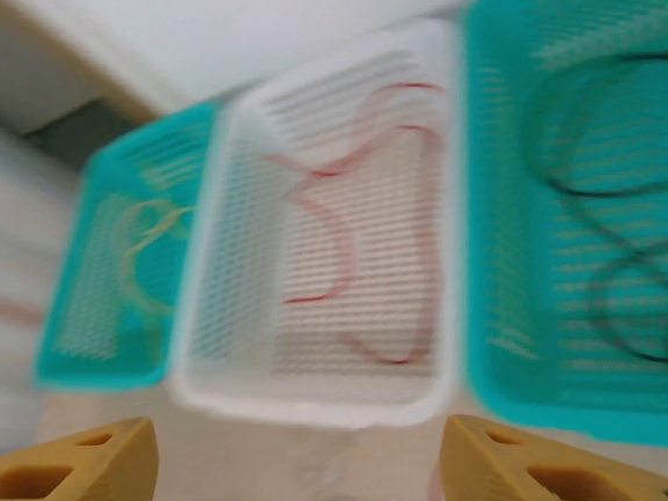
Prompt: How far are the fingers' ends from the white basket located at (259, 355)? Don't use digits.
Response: forty centimetres

